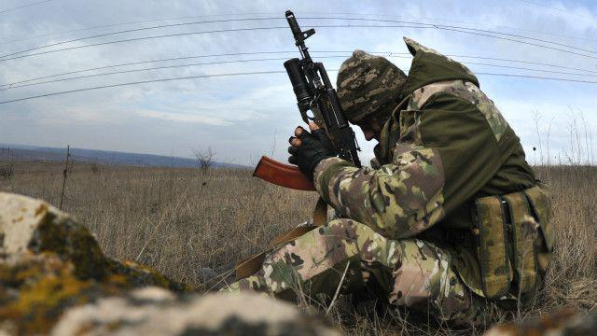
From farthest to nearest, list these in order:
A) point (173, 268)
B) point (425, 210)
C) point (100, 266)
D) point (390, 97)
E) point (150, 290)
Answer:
point (173, 268), point (390, 97), point (425, 210), point (100, 266), point (150, 290)

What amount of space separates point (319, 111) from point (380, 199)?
112 centimetres

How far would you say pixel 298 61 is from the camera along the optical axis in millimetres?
3332

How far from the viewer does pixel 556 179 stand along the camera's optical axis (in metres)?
8.38

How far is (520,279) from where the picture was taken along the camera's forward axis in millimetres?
2348

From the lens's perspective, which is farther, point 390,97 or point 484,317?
point 390,97

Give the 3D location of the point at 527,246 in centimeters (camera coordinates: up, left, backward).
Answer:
(-38, -111, -235)

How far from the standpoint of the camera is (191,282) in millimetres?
3350

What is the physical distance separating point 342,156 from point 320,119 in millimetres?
297

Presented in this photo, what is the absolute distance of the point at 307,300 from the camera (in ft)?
7.61

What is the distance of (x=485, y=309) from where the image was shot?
95.0 inches

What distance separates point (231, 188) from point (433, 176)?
7.36 m

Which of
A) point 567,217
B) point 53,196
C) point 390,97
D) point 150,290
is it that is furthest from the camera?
point 53,196

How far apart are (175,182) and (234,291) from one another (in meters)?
7.02

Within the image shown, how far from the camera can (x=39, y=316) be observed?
0.67m

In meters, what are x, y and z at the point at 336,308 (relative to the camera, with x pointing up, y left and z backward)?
(-0.72, -0.19, -2.47)

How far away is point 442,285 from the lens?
7.51 ft

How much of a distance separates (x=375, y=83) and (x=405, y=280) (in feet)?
3.84

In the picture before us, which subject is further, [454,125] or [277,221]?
[277,221]

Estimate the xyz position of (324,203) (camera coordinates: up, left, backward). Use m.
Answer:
(-0.21, -0.15, -2.92)

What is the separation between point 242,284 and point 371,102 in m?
1.32

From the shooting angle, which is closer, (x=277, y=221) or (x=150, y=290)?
(x=150, y=290)

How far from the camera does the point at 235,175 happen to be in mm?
13875
